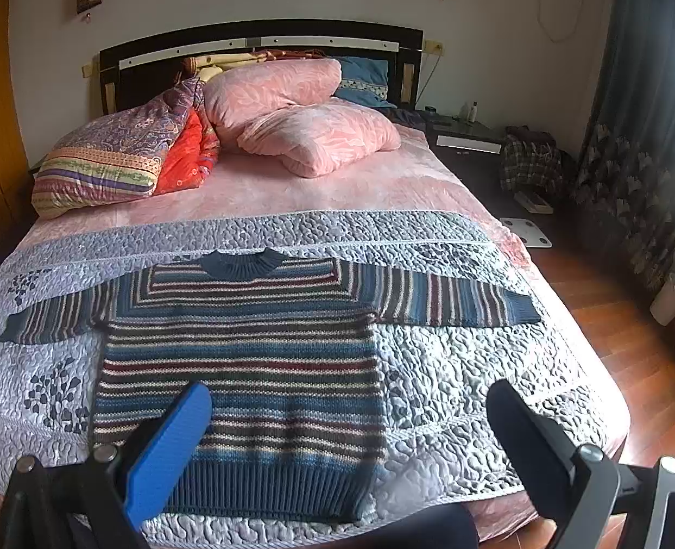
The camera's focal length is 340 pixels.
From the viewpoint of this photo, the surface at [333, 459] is 422 millimeters away.
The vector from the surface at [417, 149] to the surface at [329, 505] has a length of 1430 millimeters.
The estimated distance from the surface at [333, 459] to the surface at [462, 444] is 199 millimeters.
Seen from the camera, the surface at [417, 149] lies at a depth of 1426 millimeters.
